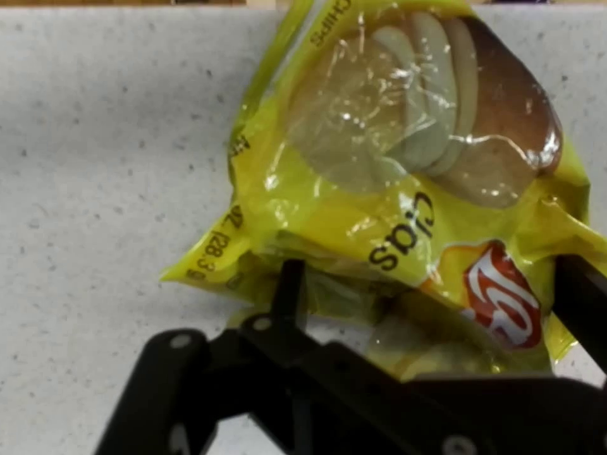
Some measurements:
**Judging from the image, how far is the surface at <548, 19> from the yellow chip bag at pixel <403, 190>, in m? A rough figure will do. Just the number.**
0.07

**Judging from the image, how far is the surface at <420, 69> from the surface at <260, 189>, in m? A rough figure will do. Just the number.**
0.05

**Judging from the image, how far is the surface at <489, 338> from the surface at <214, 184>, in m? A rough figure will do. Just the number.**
0.10

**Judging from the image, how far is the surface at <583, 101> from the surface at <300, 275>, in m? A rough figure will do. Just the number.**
0.11

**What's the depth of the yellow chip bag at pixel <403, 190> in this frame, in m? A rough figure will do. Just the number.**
0.12

